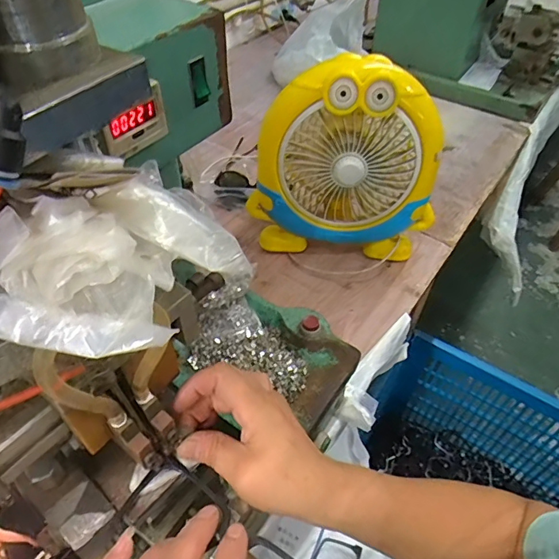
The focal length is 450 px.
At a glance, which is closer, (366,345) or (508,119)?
(366,345)

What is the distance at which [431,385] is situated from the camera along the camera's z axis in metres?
1.105

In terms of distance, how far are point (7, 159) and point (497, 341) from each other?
167.9cm

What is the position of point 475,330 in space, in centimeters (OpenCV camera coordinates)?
(68.4, 18.0, 157.5)

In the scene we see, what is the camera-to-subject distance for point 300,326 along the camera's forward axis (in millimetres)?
512

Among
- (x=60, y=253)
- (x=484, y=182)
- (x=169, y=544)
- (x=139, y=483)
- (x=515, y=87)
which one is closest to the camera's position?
(x=60, y=253)

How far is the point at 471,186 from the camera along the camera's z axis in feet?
2.709

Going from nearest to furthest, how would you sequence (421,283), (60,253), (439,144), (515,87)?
(60,253) < (439,144) < (421,283) < (515,87)

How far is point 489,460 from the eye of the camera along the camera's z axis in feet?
3.734

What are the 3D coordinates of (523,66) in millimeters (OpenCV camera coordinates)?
(551, -479, 1017)

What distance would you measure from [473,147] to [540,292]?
3.496 feet

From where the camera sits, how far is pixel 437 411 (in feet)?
3.800

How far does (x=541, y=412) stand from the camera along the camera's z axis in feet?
3.149

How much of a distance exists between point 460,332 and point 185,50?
4.988 feet

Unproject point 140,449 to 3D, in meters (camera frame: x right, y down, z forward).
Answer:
(-0.082, 0.100, 0.264)

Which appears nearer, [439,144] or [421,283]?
[439,144]

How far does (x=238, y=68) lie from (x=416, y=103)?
841 millimetres

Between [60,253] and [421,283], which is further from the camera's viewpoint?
[421,283]

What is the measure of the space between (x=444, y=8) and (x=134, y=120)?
1028 millimetres

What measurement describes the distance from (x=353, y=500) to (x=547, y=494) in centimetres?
107.1

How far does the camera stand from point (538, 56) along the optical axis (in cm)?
98.9

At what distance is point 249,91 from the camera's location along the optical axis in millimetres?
1151

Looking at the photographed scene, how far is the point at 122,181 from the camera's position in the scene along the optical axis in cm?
16.8
